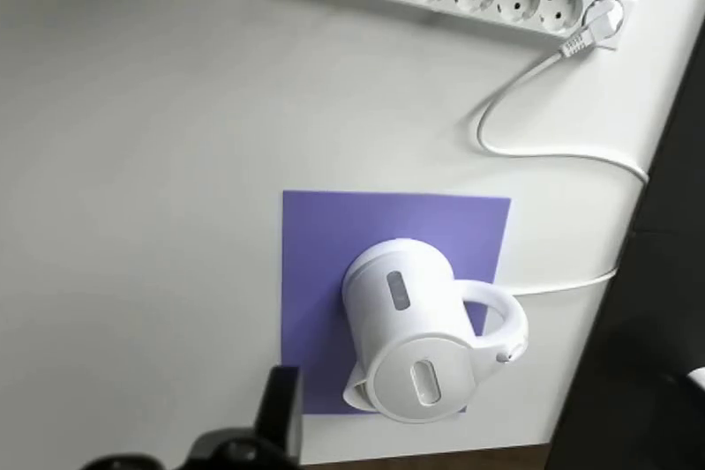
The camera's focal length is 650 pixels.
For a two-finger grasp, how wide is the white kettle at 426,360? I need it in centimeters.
Approx. 19.2 centimeters
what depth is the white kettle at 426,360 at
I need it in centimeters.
Approx. 65.2 centimeters
